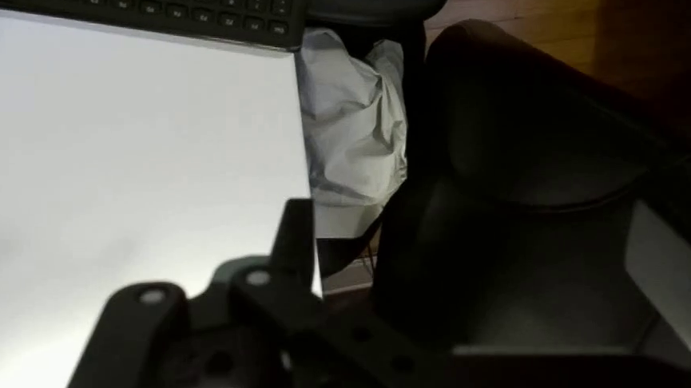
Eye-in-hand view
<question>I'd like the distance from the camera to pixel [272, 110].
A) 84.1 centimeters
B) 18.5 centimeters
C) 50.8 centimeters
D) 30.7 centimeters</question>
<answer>C</answer>
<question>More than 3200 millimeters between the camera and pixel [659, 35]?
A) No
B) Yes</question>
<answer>A</answer>
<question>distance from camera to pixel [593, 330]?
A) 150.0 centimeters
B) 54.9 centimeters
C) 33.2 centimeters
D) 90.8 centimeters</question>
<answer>B</answer>
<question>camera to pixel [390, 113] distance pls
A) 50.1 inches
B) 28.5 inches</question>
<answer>B</answer>
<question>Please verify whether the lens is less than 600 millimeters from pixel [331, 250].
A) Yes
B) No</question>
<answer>B</answer>
